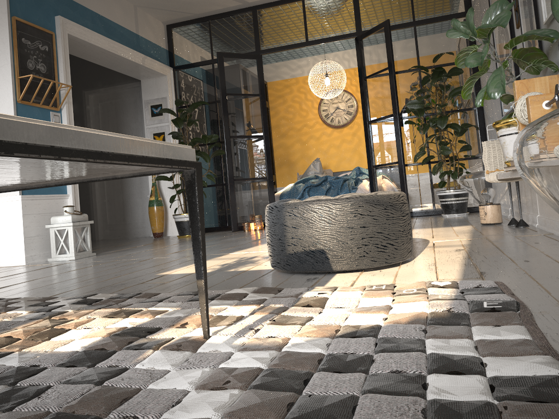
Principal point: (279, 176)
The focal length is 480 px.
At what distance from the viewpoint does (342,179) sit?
21.9 ft

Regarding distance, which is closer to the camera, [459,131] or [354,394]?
[354,394]

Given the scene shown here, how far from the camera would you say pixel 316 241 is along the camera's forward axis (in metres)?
2.13

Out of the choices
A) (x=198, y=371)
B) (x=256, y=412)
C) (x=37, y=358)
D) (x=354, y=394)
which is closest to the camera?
(x=256, y=412)

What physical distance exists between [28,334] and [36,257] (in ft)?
10.2

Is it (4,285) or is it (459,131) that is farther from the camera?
(459,131)

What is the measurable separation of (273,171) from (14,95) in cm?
540

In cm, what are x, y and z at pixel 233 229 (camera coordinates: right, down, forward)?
(-57, 66, 607)

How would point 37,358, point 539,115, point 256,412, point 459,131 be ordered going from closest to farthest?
1. point 256,412
2. point 37,358
3. point 539,115
4. point 459,131

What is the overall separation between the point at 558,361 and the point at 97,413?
814mm

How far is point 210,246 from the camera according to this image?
4304mm

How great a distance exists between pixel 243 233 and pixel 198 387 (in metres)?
4.90

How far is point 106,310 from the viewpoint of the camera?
166 centimetres

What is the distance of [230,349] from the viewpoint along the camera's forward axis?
1108mm

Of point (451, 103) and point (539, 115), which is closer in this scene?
point (539, 115)

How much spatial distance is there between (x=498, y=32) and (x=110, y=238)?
232 inches

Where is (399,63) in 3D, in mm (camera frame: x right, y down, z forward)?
(1477, -1400, 5955)

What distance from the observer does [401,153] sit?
5.49 m

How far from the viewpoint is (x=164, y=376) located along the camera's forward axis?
99cm

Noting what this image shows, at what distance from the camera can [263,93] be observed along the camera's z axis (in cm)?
644

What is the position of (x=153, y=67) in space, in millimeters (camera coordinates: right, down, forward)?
(-1668, -1440, 6401)

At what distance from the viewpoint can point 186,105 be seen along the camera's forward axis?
6.23 m

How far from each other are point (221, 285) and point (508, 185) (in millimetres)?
2536
